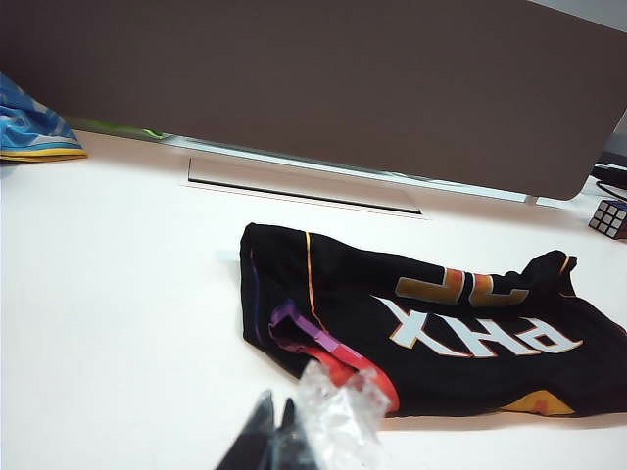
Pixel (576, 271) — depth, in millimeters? I'd say 685 mm.
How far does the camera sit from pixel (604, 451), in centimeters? 36.4 cm, roughly.
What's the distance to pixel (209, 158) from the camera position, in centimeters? Around 72.5 cm.
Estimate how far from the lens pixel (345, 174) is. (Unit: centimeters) Close to 81.5 cm.
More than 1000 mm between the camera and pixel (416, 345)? no
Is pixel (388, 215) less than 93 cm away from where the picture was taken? yes
